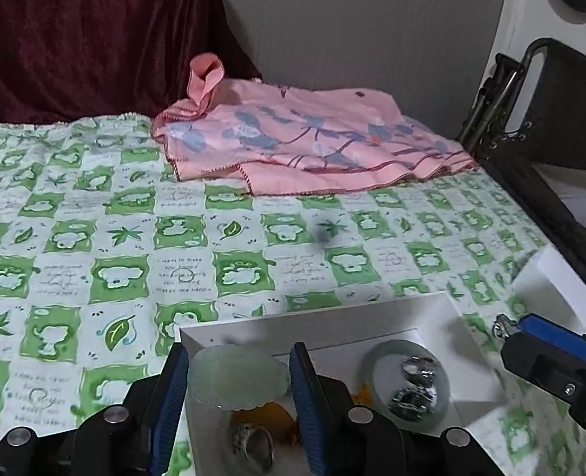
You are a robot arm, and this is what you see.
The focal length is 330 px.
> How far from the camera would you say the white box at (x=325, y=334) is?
20.0 cm.
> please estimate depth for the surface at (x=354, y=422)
It's roughly 7.5 cm from the lens.
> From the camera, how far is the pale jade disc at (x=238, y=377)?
Maybe 13.5 cm.
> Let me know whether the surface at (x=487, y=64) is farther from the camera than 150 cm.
no
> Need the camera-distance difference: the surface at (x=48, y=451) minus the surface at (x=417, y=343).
Depth difference is -17.9 cm.
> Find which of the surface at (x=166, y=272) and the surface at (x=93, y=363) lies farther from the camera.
Looks like the surface at (x=166, y=272).
